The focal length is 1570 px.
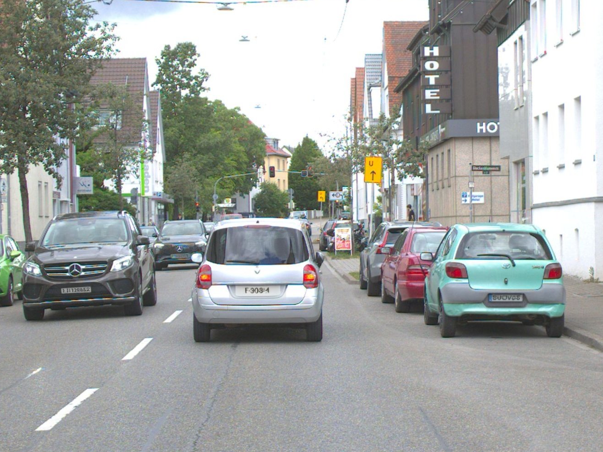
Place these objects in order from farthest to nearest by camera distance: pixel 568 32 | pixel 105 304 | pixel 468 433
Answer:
1. pixel 568 32
2. pixel 105 304
3. pixel 468 433

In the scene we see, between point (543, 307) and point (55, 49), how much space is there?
21318mm

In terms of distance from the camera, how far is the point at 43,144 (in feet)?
125

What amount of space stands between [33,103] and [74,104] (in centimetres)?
199

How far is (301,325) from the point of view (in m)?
19.0

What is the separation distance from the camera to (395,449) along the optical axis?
10834 millimetres

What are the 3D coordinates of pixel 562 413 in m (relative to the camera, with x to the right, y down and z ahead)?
(2.14, 1.53, 12.84)

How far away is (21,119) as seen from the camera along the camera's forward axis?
3782cm

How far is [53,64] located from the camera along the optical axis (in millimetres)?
39657

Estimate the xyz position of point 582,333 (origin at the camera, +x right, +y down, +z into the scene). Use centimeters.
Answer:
(373, 142, 2076)

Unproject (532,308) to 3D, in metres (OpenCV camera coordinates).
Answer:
(2.98, 1.05, 20.16)

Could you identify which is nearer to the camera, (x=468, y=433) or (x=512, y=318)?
(x=468, y=433)

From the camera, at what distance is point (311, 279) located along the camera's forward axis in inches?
755

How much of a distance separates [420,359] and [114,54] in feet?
74.7

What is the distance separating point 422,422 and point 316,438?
1.25 meters

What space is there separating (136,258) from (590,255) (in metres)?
11.4

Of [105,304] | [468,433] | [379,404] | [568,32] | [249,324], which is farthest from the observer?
[568,32]

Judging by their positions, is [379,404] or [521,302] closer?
[379,404]

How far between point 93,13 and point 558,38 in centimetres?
1158

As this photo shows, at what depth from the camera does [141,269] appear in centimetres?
2618

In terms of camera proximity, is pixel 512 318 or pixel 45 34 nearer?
pixel 512 318

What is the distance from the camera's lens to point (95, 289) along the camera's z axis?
25784 millimetres

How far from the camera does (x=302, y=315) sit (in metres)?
18.9
